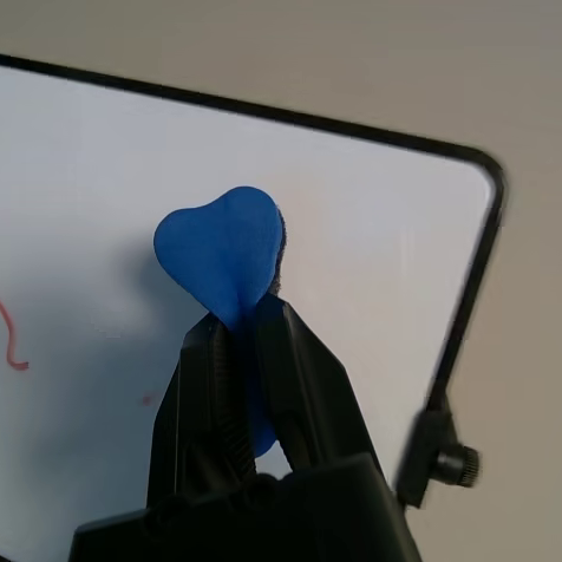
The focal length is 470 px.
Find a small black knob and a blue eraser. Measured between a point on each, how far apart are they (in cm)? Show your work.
Small black knob: pixel (458, 465), depth ≈ 16.6 cm
Blue eraser: pixel (220, 247), depth ≈ 12.8 cm
Difference across the image ≈ 11.4 cm
Depth difference = 16.6 − 12.8 = 3.8 cm
Straight-line distance = √(difference across the image² + depth difference²) = √(11.4² + 3.8²) = 12.0 cm
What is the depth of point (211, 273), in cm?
12.6
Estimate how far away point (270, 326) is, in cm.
11.1
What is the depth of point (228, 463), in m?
0.092
